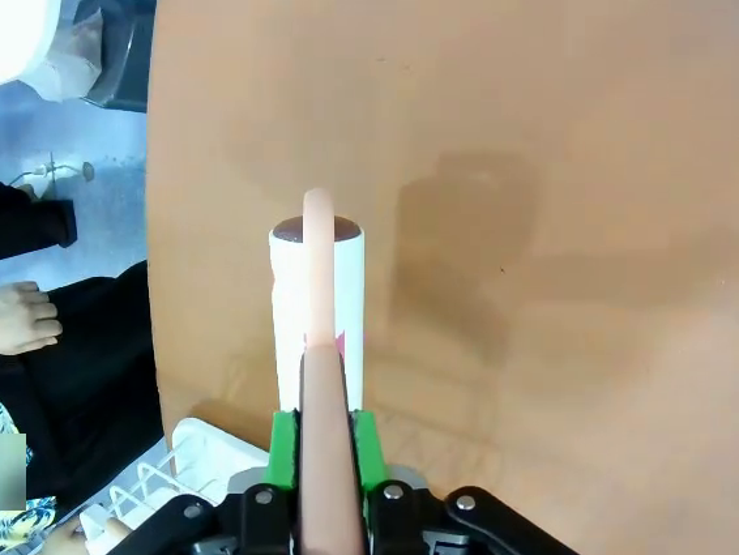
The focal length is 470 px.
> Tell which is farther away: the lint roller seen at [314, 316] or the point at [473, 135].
the point at [473, 135]
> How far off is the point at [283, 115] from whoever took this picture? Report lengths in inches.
11.0 in
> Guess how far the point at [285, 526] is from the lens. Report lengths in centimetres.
8.5 cm
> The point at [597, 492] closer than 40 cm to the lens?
yes
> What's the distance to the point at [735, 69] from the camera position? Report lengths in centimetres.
16.2 cm
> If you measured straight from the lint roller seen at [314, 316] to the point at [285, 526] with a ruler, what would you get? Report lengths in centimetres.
8.3 cm
